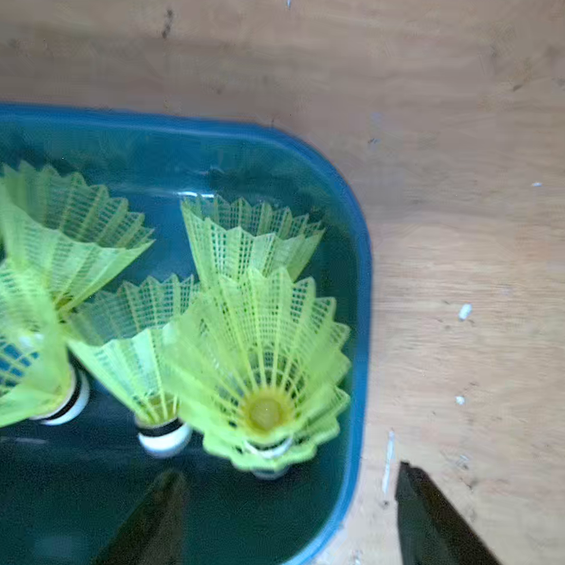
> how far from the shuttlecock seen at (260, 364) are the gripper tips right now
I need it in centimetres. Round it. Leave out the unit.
5
